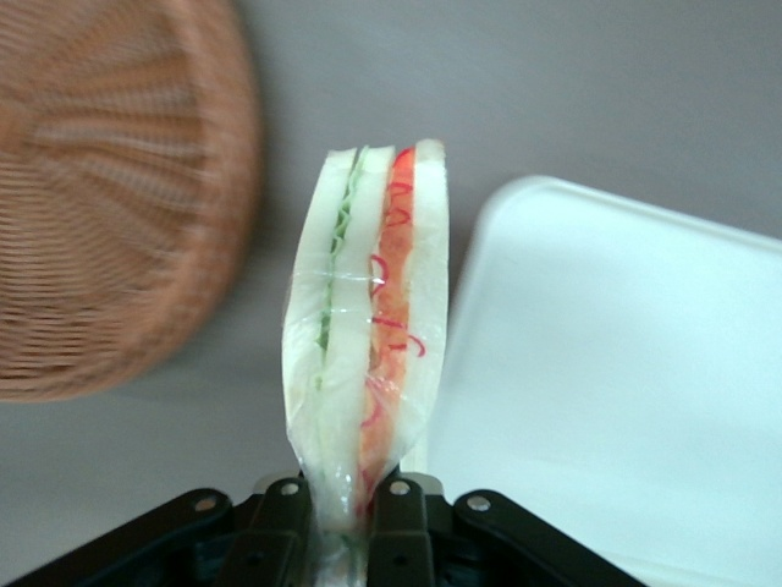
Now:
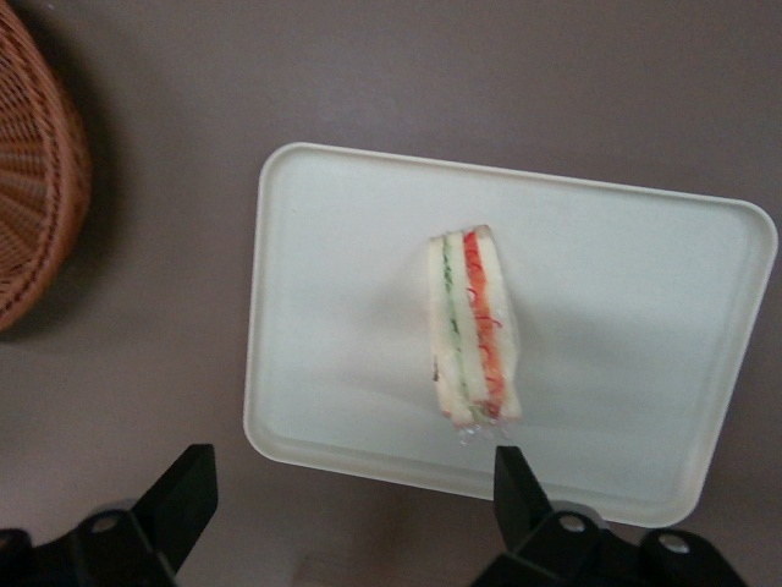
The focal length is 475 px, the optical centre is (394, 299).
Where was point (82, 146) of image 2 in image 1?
[253, 147]
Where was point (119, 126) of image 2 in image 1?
[280, 112]
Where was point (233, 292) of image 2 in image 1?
hidden
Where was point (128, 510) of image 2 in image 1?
on the gripper
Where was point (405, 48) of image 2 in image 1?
[708, 66]
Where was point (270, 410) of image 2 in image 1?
hidden
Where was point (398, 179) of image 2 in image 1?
[653, 235]
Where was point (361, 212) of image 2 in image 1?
[594, 269]
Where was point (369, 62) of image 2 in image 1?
[655, 78]
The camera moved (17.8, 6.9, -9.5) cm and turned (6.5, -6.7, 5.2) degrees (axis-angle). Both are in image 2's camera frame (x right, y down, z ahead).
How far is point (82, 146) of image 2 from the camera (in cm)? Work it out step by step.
In image 1: (253, 147)
Lens distortion: small
Corrected for the turn = (253, 147) rotated by (-6.5, 6.7, -5.2) degrees = (305, 218)
Shift in x = 305 - 82 = 223 px
Pixels from centre = 305 - 394 = -89 px
Depth = (focal length × move right - pixels from centre × move ahead) / shift = (475 × 17.8 - (-89) × (-9.5)) / 223 = (8455 - 845.5) / 223 = 7609.5 / 223 = 34.1 cm
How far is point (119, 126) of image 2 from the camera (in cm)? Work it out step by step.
In image 1: (280, 112)
Lens distortion: small
Corrected for the turn = (280, 112) rotated by (-6.5, 6.7, -5.2) degrees = (327, 183)
Shift in x = 327 - 119 = 208 px
Pixels from centre = 327 - 394 = -67 px
Depth = (focal length × move right - pixels from centre × move ahead) / shift = (475 × 17.8 - (-67) × (-9.5)) / 208 = (8455 - 636.5) / 208 = 7818.5 / 208 = 37.6 cm
